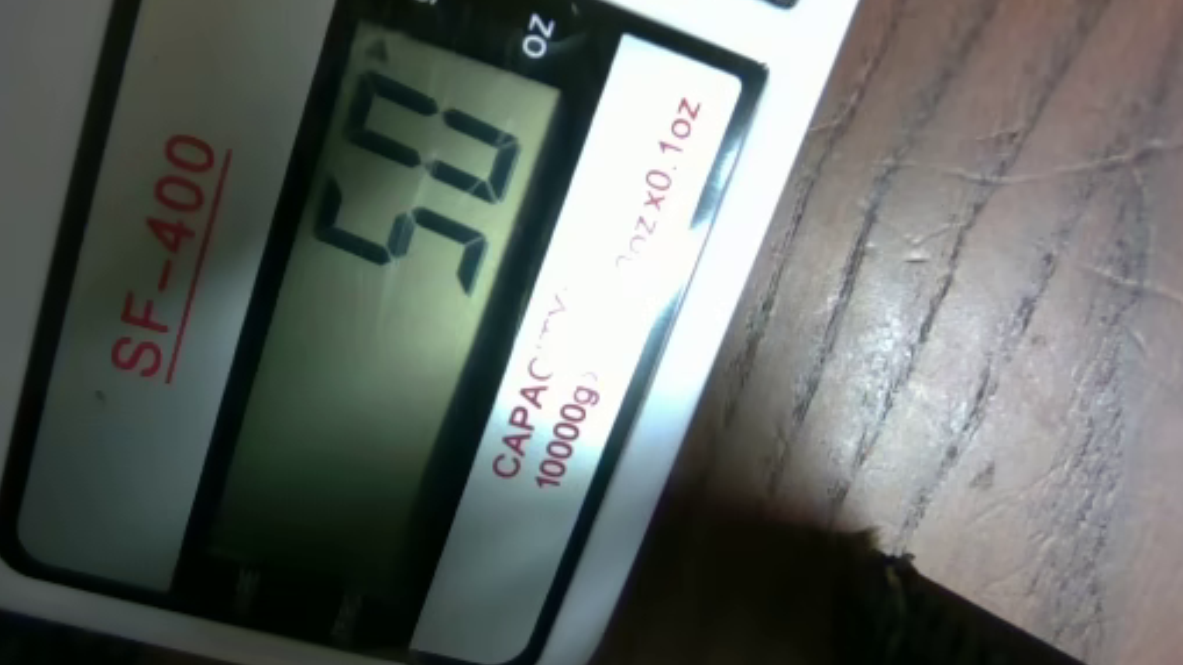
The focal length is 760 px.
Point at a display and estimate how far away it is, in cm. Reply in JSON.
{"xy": [438, 124], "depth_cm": 7.0}
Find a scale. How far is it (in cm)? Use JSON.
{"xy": [263, 212], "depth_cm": 7.0}
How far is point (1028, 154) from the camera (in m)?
0.09
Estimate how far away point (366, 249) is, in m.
0.07
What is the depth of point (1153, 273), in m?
0.09
